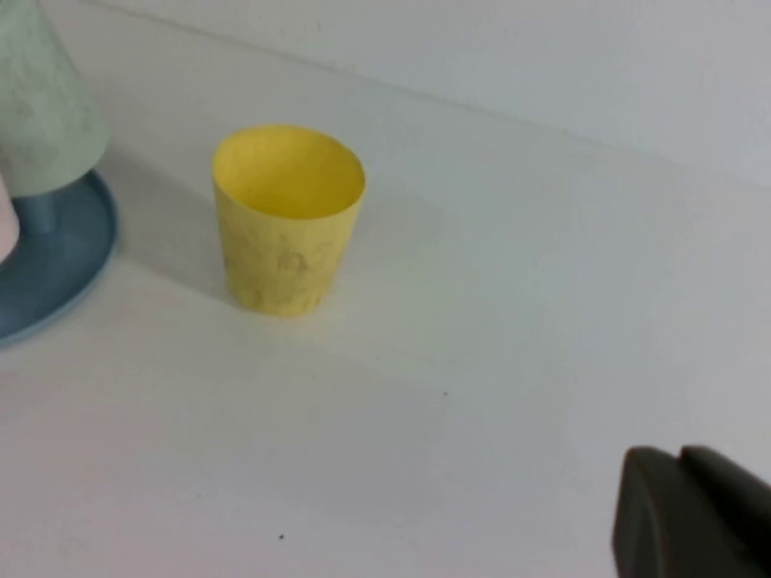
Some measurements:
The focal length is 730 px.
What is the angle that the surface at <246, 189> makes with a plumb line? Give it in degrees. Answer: Roughly 13°
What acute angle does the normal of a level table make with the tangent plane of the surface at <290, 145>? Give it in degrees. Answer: Roughly 12°
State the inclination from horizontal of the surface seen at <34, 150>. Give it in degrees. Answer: Roughly 81°
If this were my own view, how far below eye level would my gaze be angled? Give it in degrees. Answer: Roughly 46°
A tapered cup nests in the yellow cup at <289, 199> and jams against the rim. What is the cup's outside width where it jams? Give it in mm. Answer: Roughly 71 millimeters
